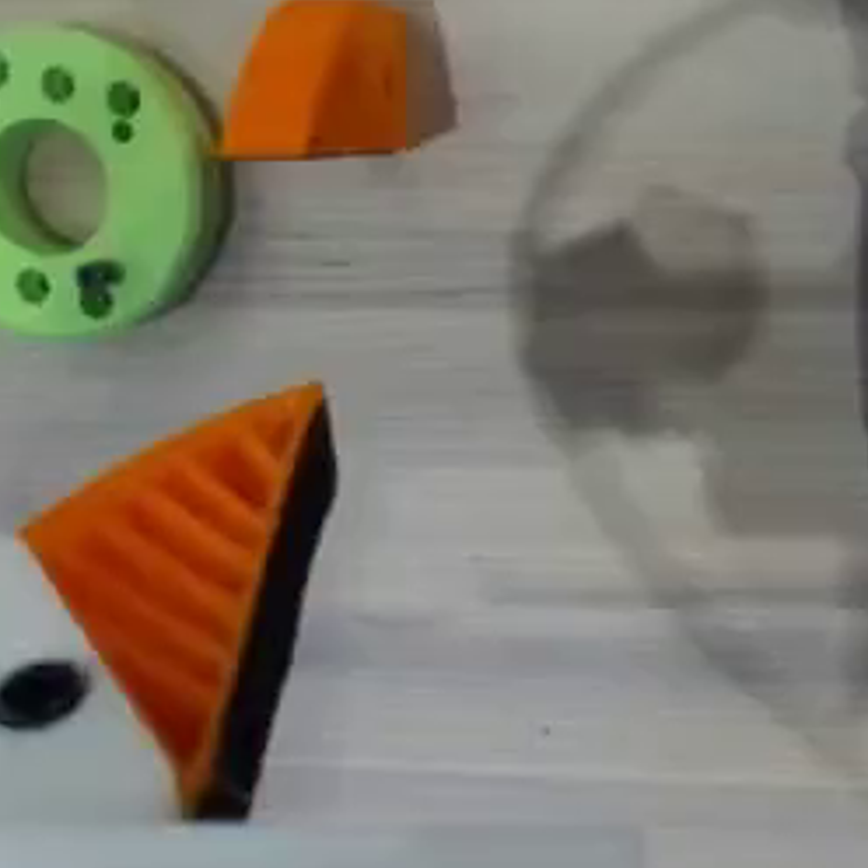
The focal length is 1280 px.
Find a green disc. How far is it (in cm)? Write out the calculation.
Position in the image: (47, 75)
Edges: (64, 29), (64, 337)
Span in the image = 337 - 29 = 308 px
Real span ≈ 8.6 cm
Distance from the camera = focal length · real span / span in the image = 1280 · 8.6 / 308 = 35.7 cm
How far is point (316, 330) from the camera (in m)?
0.379
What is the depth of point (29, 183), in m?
0.377
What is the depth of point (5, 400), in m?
0.393
